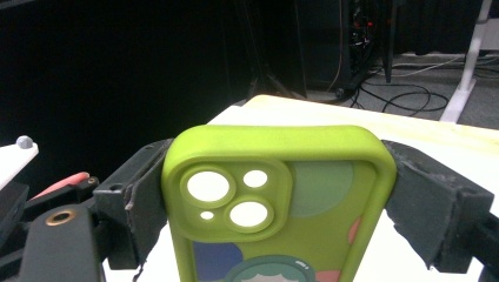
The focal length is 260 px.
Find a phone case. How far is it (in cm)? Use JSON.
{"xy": [275, 190], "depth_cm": 7.8}
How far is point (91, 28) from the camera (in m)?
0.88
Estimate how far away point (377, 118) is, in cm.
48.4
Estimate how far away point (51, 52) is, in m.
0.80
